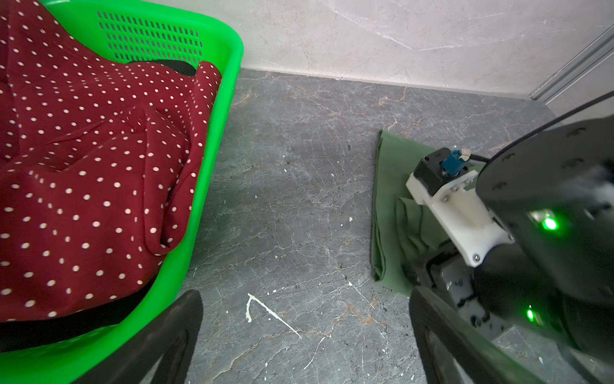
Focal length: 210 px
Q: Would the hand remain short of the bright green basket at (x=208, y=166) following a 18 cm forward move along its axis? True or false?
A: false
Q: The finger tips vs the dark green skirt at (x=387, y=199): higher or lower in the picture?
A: lower
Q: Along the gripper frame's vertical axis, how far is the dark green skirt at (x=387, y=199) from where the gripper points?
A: down by 7.7 cm
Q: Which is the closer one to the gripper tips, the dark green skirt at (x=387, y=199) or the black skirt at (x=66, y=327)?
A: the black skirt
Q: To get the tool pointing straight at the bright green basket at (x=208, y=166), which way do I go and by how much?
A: left by 8.5 cm, up by 1.7 cm
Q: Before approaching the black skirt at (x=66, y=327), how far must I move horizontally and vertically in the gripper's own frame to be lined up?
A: left by 17.0 cm, down by 6.6 cm
